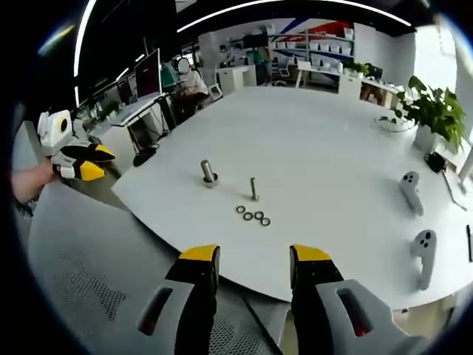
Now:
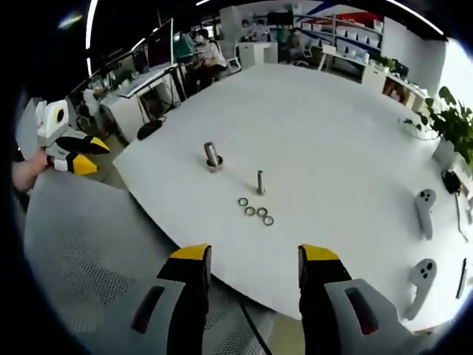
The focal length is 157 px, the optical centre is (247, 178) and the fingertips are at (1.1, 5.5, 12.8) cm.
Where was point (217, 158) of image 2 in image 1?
[213, 175]
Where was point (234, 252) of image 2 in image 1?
[238, 253]
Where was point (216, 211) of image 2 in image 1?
[217, 220]
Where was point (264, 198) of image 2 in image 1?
[260, 203]
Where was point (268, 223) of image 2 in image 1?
[265, 223]
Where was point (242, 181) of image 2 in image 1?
[238, 192]
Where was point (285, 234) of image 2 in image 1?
[282, 232]
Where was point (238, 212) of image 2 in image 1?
[237, 218]
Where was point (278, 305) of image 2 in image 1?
[287, 297]
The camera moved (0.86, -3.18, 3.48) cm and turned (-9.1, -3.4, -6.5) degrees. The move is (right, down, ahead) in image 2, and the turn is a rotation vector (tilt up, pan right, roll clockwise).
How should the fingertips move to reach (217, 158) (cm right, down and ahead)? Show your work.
In image 1: (213, 175)
Lens distortion: too large to triangulate
Estimated depth ≈ 32.6 cm
Right of the camera ≈ -6.4 cm
Down from the camera ≈ -4.2 cm
From the fingertips = (right, down, depth) − fingertips = (-6.4, -4.2, 32.6) − (1.1, 5.5, 12.8) = (-7.5, -9.7, 19.8) cm
Is that point where the fingertips would close? no
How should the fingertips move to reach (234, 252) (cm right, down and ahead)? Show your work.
In image 1: (238, 253)
Lens distortion: small
With the camera's turn undone = (238, 253) rotated by (9.1, 3.4, 6.5) degrees = (241, 223)
Parallax in y = 223 − 252 = -29 px
Pixels from centre = 223 − 178 = 45 px
Depth = (focal length × move down − pixels from centre × move ahead) / parallax = (157 × (-3.18) − 45 × 3.48) / (-29) = (-499.26 − 156.6) / (-29) = -655.86 / (-29) = 22.6 cm
Right of the camera ≈ -2.1 cm
Down from the camera ≈ 11.6 cm
From the fingertips = (right, down, depth) − fingertips = (-2.1, 11.6, 22.6) − (1.1, 5.5, 12.8) = (-3.2, 6.1, 9.8) cm
Is that point where the fingertips would close? no
